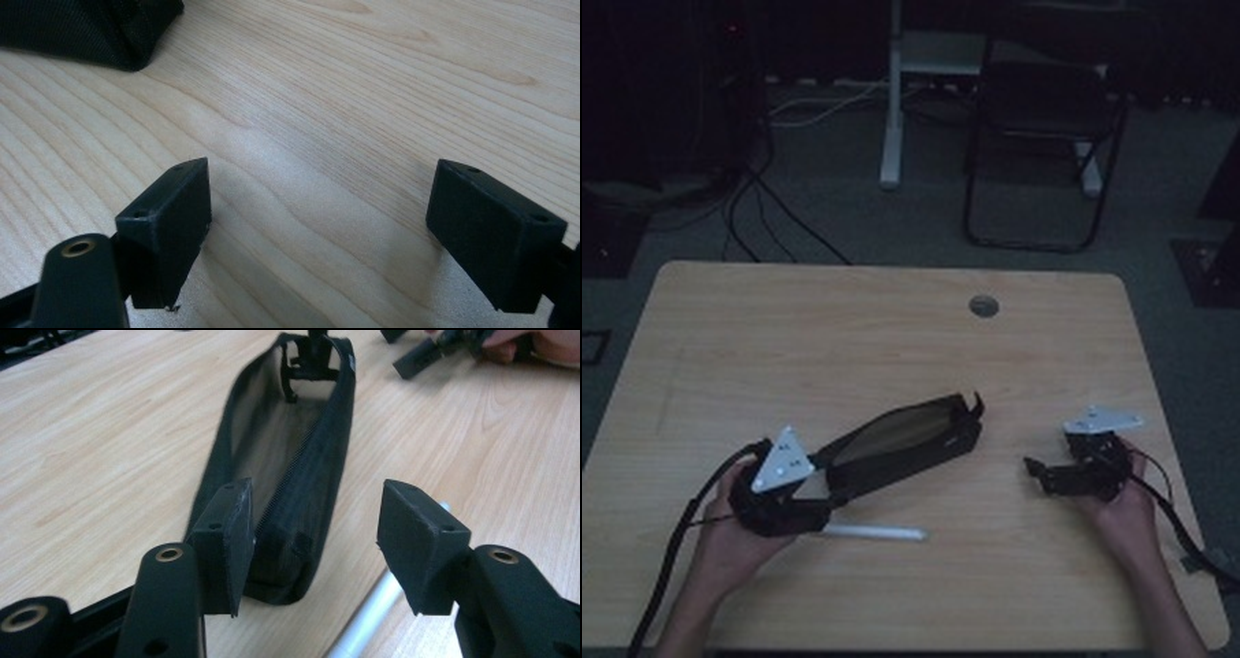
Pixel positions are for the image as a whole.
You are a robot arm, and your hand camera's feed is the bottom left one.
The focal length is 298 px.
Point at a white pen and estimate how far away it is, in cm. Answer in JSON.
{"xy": [372, 611], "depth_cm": 16.8}
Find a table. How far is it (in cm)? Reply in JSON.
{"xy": [103, 433], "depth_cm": 27.0}
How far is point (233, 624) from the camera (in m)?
0.168
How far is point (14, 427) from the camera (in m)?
0.278
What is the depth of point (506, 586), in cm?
6.0
